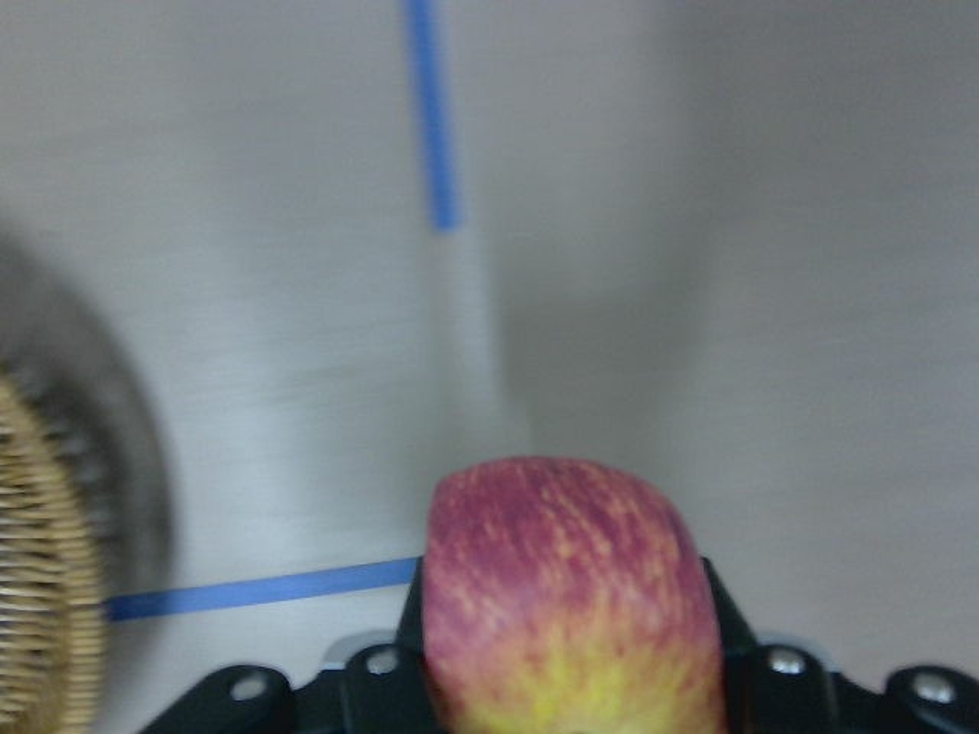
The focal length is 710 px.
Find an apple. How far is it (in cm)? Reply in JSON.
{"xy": [569, 623], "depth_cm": 11.1}
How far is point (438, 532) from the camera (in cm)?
13.2
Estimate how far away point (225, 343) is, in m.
0.243
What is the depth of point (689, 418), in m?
0.242
